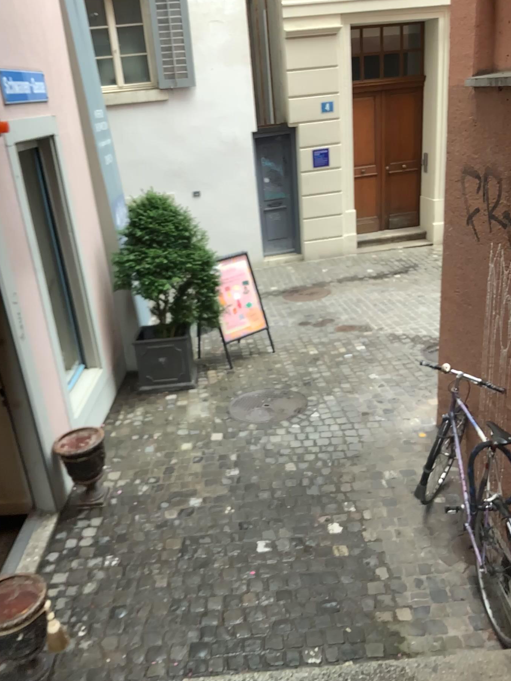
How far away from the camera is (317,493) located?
4096 mm

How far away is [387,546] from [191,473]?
5.10ft

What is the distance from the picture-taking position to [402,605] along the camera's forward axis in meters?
3.15

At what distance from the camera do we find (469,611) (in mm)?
3066

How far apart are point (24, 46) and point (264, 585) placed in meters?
3.91

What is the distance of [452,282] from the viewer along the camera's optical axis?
12.3 ft

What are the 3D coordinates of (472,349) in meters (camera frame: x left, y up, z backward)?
(-1.32, -0.06, -3.70)

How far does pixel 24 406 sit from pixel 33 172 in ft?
5.48

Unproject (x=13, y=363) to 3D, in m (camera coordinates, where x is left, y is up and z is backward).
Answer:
(1.51, -0.15, -3.76)

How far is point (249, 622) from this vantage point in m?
3.14

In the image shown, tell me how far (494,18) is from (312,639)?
3.39 meters

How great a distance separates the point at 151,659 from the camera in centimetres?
294

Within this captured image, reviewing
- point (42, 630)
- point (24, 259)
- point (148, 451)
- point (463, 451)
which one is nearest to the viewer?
point (42, 630)

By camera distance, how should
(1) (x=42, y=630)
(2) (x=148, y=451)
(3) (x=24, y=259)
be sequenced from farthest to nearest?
(2) (x=148, y=451), (3) (x=24, y=259), (1) (x=42, y=630)

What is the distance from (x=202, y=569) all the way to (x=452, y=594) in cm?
139

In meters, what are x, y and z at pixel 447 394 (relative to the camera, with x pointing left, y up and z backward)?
(-1.30, -0.37, -4.12)

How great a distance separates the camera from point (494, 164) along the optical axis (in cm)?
317

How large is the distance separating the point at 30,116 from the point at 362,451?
11.1 ft

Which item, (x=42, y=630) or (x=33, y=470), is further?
(x=33, y=470)

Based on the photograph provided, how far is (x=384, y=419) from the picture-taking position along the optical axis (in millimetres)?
4870

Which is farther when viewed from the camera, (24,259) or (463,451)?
(24,259)

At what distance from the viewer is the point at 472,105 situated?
335 centimetres

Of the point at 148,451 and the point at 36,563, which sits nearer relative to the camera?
the point at 36,563
